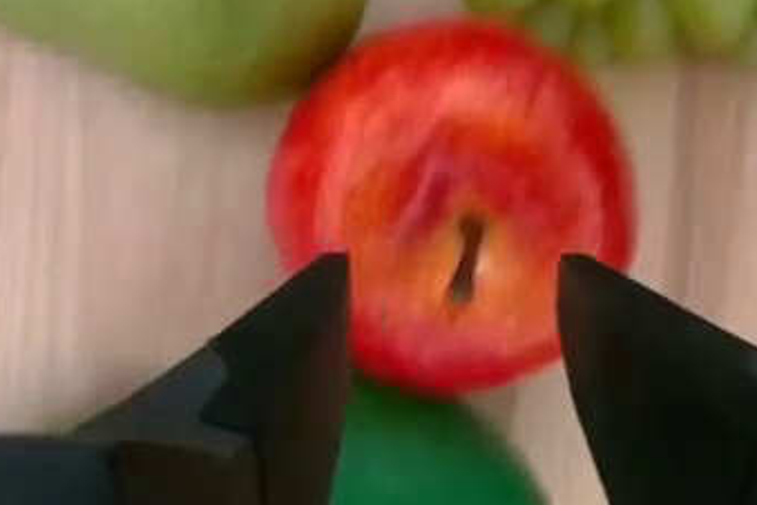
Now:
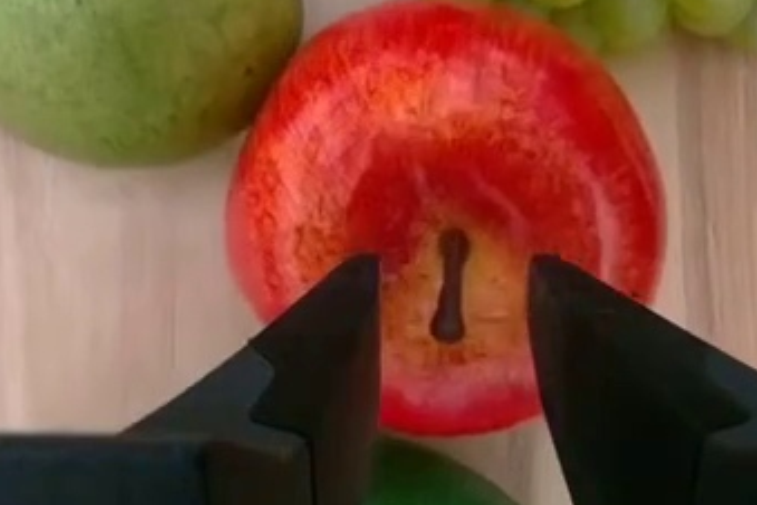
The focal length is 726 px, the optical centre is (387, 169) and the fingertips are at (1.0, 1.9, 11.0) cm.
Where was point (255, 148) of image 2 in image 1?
[305, 118]
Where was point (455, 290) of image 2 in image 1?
[470, 264]
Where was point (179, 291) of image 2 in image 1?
[222, 221]
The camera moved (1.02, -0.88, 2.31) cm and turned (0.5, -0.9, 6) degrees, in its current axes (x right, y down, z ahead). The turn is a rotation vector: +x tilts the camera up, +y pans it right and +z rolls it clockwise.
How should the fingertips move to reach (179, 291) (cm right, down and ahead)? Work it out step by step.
Same point in image 1: (222, 221)
Lens distortion: small
Corrected for the turn = (222, 221) rotated by (-0.5, 0.9, -6) degrees = (240, 244)
Disparity in x = 240 - 179 = 61 px
Pixels from centre = 240 - 387 = -147 px
Depth = (focal length * move right - pixels from centre * move ahead) / disparity = (726 * 1.02 - (-147) * 2.31) / 61 = (740.52 - (-339.57)) / 61 = 1080.09 / 61 = 17.7 cm
Right of the camera = (x - centre x) * depth / focal length = (179 - 387) * 17.7 / 726 = -5.1 cm
Down from the camera = (y - centre y) * depth / focal length = (291 - 169) * 17.7 / 726 = 3.0 cm
From the fingertips = (right, down, depth) - fingertips = (-5.1, 3.0, 17.7) - (1.0, 1.9, 11.0) = (-6.1, 1.1, 6.7) cm
Between the fingers? no
